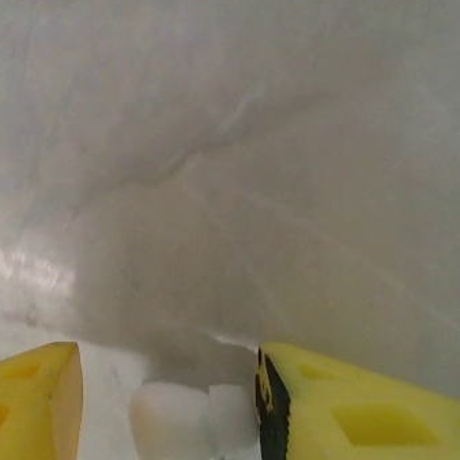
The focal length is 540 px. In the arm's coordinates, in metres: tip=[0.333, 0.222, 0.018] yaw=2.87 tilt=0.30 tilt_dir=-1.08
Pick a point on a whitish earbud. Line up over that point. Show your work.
Whitish earbud: pixel (177, 419)
Where the gripper would land: (174, 352)
Gap right in the picture ≈ 0.002 m
Gap up in the picture ≈ -0.010 m
Picture right, in the arm's axes = (cos(yaw), sin(yaw)) = (cos(2.87), sin(2.87)) = (-0.963, 0.268)
Picture up, in the arm's axes = (-sin(yaw), cos(yaw)) = (-0.268, -0.963)
Move = gap right × picture right + gap up × picture up = 0.002 × (-0.963, 0.268) + (-0.010) × (-0.268, -0.963) = (0.001, 0.010) m
Goal = tip + move = (0.333, 0.222) + (0.001, 0.010) = (0.334, 0.232) m
Distance to move = √(0.001² + 0.010²) = 0.010 m
Lined up already (within 0.02 m)? 0.010 < 0.02, so yes
